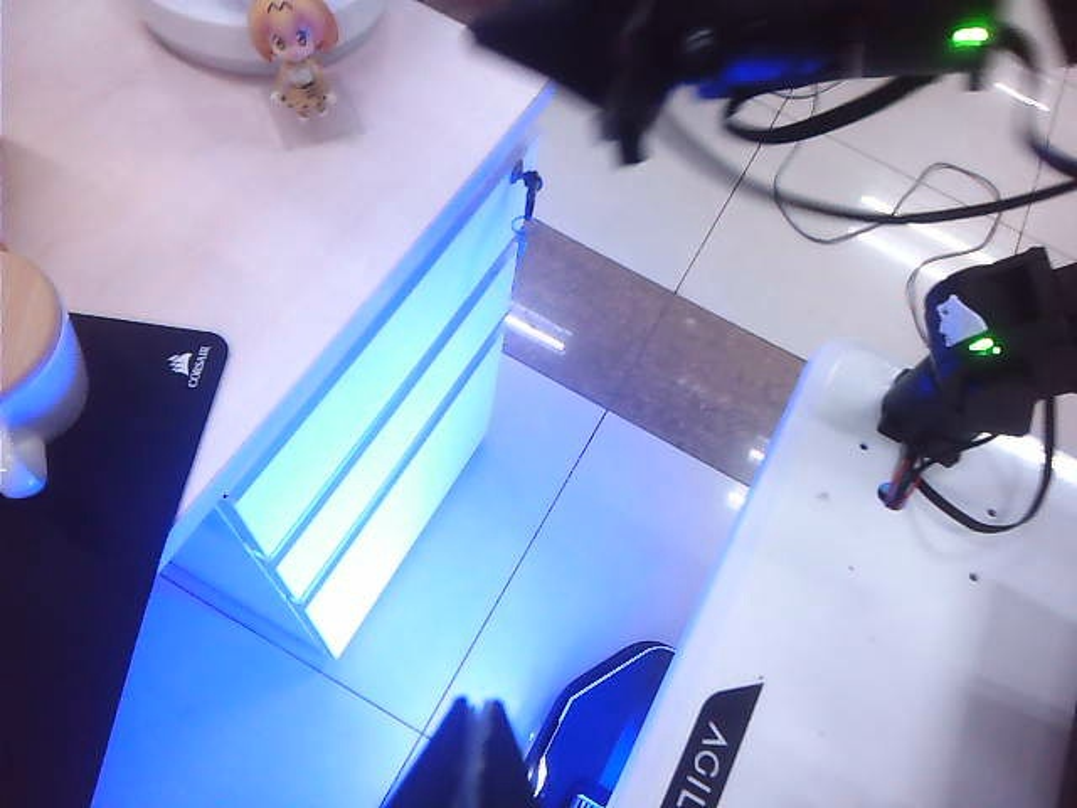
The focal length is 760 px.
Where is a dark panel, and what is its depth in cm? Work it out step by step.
Location: (716, 741)
Edges: (690, 736), (736, 755)
Size in the image = √((736 - 690)² + (755 - 736)²) = 50 px
Physical size ≈ 2.7 cm
Distance = focal length × physical size / size in the image = 760 × 2.7 / 50 = 41.0 cm
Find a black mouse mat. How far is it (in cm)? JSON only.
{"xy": [101, 505], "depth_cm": 43.2}
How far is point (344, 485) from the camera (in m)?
0.69
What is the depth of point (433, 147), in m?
0.59
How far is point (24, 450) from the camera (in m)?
0.41
